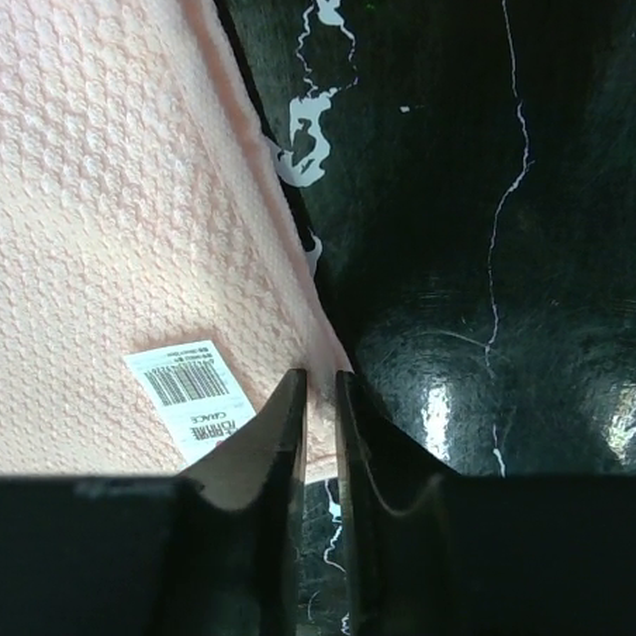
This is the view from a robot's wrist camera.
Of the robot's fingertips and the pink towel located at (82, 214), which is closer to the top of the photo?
The pink towel located at (82, 214)
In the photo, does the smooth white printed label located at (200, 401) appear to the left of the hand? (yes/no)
Yes
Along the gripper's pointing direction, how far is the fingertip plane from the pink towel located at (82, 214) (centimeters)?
2.4
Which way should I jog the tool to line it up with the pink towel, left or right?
left
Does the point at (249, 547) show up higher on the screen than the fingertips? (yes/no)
No
